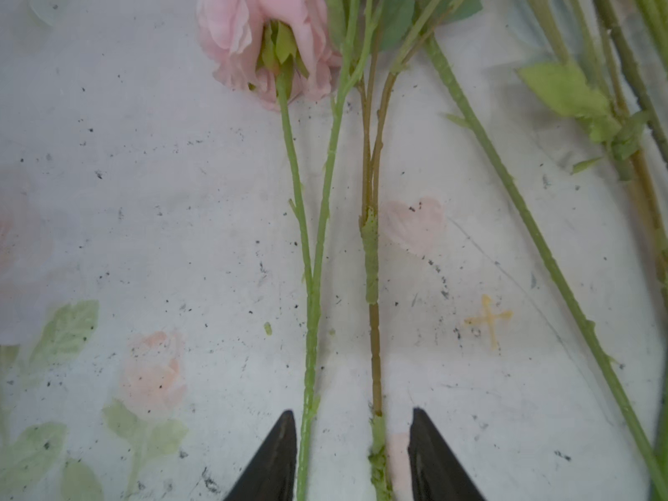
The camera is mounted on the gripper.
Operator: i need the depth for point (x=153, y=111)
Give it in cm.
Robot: ~20cm
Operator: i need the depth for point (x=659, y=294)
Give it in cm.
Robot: ~14cm
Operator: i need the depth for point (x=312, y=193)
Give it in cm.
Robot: ~18cm
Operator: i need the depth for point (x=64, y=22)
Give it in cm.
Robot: ~22cm
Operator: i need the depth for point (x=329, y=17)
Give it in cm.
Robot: ~14cm
